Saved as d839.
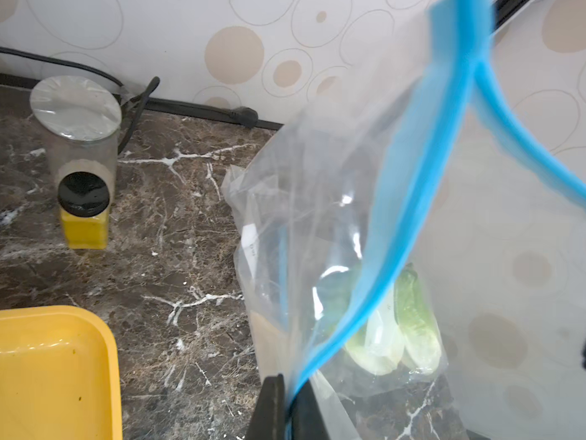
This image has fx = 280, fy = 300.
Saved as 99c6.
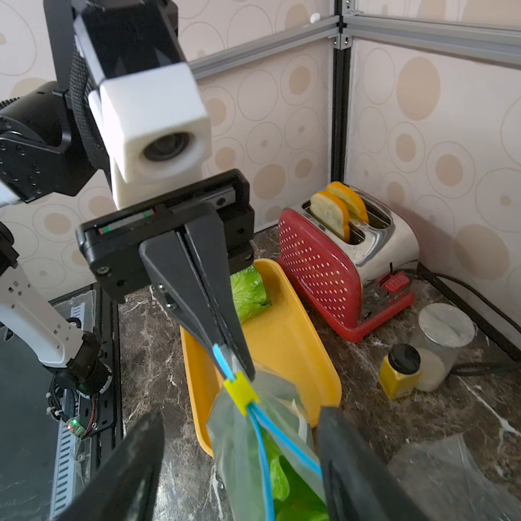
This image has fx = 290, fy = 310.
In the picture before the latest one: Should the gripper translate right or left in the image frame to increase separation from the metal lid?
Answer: right
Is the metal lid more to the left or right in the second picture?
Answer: right
